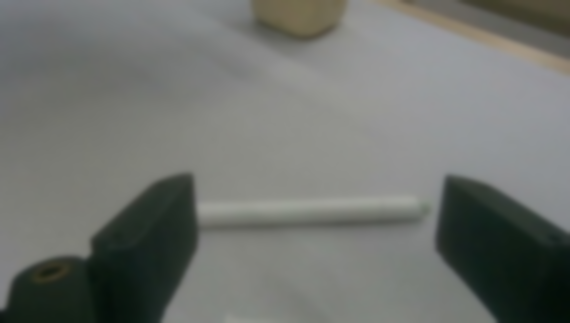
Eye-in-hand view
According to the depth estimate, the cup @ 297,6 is 30.7 cm from the camera.
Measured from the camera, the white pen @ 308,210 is 18.1 cm away.
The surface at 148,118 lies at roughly 23.4 cm from the camera.
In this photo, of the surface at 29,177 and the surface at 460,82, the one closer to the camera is the surface at 29,177.
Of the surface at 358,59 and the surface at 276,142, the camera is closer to the surface at 276,142.
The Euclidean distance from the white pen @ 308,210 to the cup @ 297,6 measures 21.2 cm.
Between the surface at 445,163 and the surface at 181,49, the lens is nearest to the surface at 445,163.
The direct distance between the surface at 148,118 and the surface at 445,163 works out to 20.8 cm.
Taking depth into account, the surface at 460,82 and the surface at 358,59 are 9.4 cm apart.
